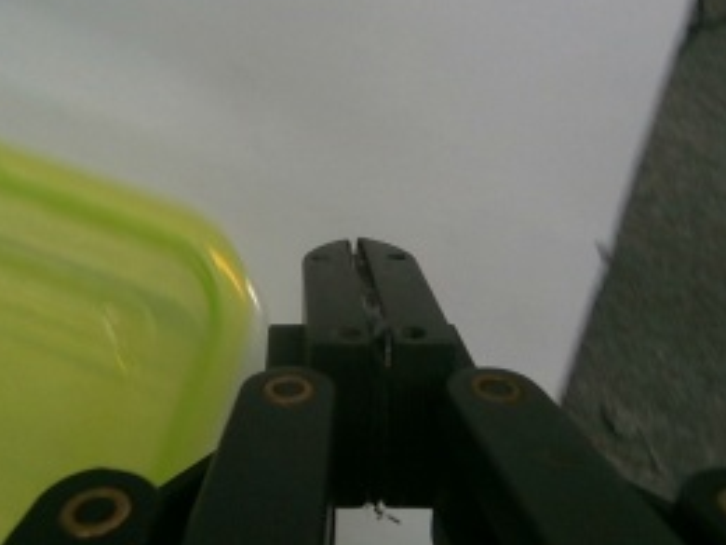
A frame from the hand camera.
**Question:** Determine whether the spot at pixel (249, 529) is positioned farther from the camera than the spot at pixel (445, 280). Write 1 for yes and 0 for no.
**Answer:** 0

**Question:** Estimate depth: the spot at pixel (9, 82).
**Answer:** about 17.7 cm

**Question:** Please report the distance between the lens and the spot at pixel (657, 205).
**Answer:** about 97.2 cm

